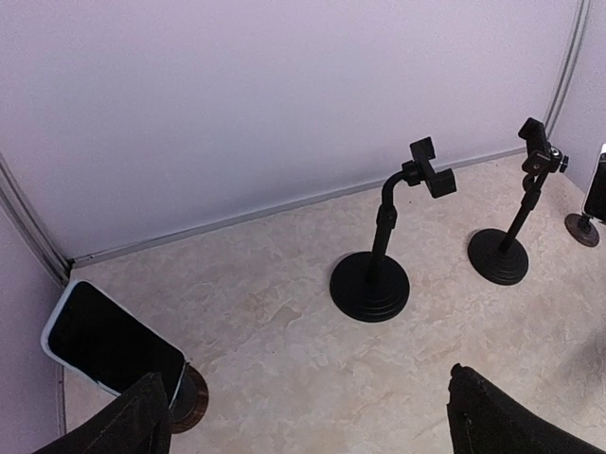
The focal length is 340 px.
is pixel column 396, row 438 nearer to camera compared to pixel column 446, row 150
Yep
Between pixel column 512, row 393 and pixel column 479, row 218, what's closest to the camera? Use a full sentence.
Looking at pixel column 512, row 393 and pixel column 479, row 218, what sits nearer the lens is pixel column 512, row 393.
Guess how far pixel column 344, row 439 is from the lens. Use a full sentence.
The image puts pixel column 344, row 439 at a depth of 317 mm.
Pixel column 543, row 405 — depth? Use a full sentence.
From where the picture was taken, pixel column 543, row 405 is about 315 mm away.
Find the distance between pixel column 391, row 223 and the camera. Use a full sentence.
The distance between the lens and pixel column 391, row 223 is 361 mm.
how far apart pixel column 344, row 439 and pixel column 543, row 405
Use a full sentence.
The direct distance between pixel column 344, row 439 and pixel column 543, row 405 works out to 268 mm.
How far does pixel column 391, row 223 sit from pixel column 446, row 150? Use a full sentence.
The distance separating pixel column 446, row 150 and pixel column 391, row 223 is roughly 410 mm.
